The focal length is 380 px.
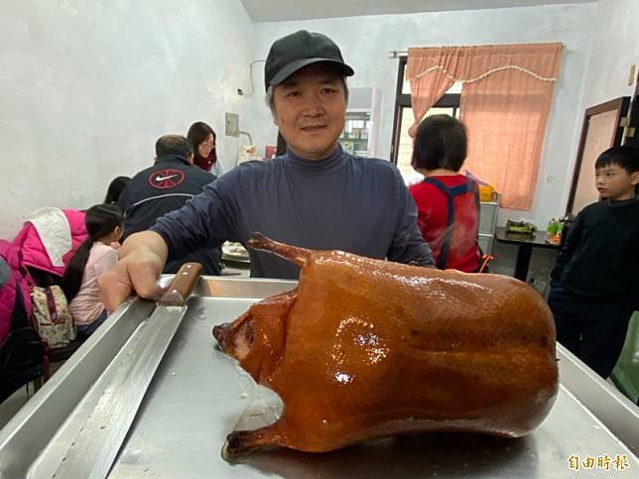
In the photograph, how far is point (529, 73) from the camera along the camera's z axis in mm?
3754

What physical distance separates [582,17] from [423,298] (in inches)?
181

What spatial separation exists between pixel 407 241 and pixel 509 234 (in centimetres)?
320

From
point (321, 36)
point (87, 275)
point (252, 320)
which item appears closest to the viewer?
point (252, 320)

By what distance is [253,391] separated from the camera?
1.63ft

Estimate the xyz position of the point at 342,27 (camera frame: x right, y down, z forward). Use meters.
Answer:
(0.27, -2.44, 4.36)

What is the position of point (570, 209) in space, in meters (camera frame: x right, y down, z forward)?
(2.44, -0.29, 3.69)

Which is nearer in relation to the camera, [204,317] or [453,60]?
[204,317]

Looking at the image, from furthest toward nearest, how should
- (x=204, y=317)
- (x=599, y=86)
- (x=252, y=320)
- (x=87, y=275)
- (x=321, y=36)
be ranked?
(x=599, y=86) > (x=87, y=275) > (x=321, y=36) > (x=204, y=317) > (x=252, y=320)

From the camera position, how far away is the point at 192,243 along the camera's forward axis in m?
0.96

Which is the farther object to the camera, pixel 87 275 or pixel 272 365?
pixel 87 275

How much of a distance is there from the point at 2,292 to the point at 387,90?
399 centimetres

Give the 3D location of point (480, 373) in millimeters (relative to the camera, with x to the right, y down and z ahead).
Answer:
(163, 136, 384)

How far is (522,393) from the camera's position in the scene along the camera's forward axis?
0.39 metres

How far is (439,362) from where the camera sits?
0.38m

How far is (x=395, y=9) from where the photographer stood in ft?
13.3

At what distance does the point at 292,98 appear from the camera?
909 millimetres

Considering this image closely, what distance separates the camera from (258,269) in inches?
40.8

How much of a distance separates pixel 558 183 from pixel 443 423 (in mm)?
4346

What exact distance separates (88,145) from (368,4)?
10.4 ft

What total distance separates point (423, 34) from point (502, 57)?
873mm

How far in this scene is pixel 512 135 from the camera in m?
3.90
